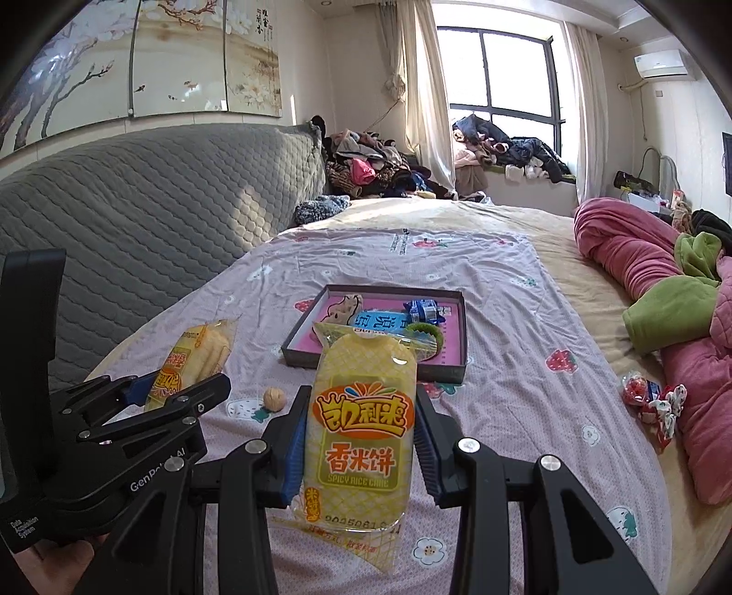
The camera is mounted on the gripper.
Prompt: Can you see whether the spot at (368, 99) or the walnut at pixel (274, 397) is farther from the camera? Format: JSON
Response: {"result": "spot at (368, 99)"}

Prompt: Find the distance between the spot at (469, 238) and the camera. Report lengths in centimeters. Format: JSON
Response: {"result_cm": 91.1}

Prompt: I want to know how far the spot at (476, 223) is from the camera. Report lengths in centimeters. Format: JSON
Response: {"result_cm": 113.5}

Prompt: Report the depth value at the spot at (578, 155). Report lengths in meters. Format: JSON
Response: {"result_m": 1.819}

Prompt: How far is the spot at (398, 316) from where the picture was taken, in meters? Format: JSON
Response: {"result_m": 0.556}

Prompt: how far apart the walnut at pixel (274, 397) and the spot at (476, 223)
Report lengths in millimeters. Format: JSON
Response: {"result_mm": 1129}

